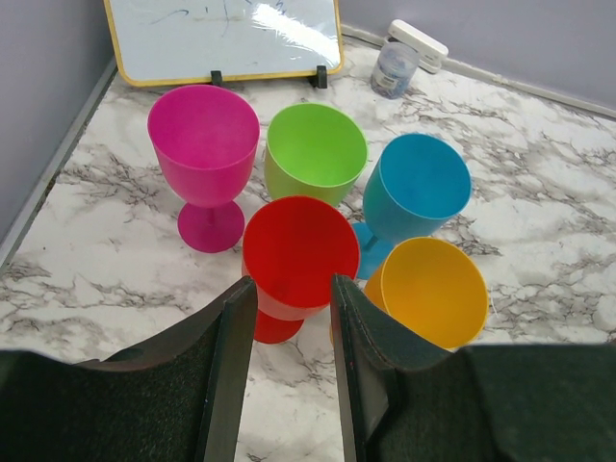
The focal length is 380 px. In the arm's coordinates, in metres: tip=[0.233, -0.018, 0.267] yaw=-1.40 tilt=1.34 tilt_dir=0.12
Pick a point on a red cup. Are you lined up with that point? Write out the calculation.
Red cup: pixel (300, 243)
Going straight down, the gripper lands at: (255, 366)
Error right in the image ≈ 0.025 m
Error up in the image ≈ 0.081 m
Image right, in the arm's axes = (cos(yaw), sin(yaw)) = (cos(-1.40), sin(-1.40)) = (0.170, -0.985)
Image up, in the arm's axes = (-sin(yaw), cos(yaw)) = (0.985, 0.170)
Move = error right × image right + error up × image up = 0.025 × (0.170, -0.985) + 0.081 × (0.985, 0.170) = (0.084, -0.011) m
New position = tip + move = (0.233, -0.018) + (0.084, -0.011) = (0.317, -0.029) m
Distance to move = √(0.084² + (-0.011)²) = 0.085 m
Lined up (within 0.02 m)? 0.085 ≥ 0.02, so no
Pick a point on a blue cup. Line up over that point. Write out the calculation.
Blue cup: pixel (420, 187)
Going straight down, the gripper lands at: (255, 366)
Error right in the image ≈ 0.146 m
Error up in the image ≈ 0.156 m
Image right, in the arm's axes = (cos(yaw), sin(yaw)) = (cos(-1.40), sin(-1.40)) = (0.170, -0.985)
Image up, in the arm's axes = (-sin(yaw), cos(yaw)) = (0.985, 0.170)
Move = error right × image right + error up × image up = 0.146 × (0.170, -0.985) + 0.156 × (0.985, 0.170) = (0.178, -0.117) m
New position = tip + move = (0.233, -0.018) + (0.178, -0.117) = (0.411, -0.135) m
Distance to move = √(0.178² + (-0.117)²) = 0.213 m
Lined up already (within 0.02 m)? 0.213 ≥ 0.02, so no
